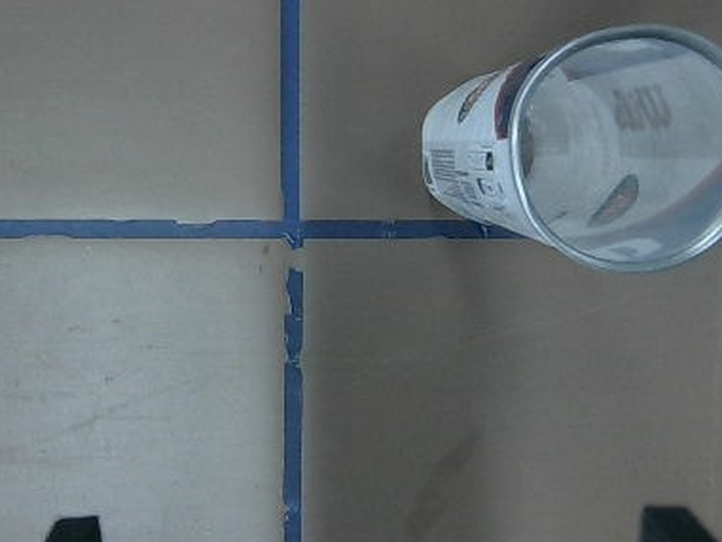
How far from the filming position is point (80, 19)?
1.478 ft

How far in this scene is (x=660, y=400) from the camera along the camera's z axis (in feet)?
1.666

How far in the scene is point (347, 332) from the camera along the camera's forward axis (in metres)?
0.488

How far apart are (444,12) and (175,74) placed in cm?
14.8

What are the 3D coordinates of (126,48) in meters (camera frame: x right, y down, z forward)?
(-0.125, -0.119, 0.455)

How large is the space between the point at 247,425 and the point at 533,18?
0.272 m

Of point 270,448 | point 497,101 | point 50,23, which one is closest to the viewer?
point 497,101

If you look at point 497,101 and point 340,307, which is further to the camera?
point 340,307

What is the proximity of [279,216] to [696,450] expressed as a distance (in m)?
0.268

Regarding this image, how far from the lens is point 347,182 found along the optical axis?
0.476m

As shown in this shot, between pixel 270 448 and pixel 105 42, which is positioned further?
pixel 270 448

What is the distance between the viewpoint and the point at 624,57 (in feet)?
1.005

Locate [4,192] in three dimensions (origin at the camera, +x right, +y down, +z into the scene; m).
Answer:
(-0.192, -0.042, 0.460)

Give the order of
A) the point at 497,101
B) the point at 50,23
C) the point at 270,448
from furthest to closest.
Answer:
the point at 270,448 → the point at 50,23 → the point at 497,101

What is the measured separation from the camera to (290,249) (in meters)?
0.478

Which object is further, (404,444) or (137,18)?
(404,444)

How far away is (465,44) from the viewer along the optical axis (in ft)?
1.542

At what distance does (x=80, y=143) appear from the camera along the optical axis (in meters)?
0.460

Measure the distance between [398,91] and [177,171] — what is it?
0.127m

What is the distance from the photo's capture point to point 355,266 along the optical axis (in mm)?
483

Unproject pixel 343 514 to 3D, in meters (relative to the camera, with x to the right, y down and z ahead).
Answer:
(-0.010, 0.136, 0.502)

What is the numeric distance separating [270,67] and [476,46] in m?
0.112
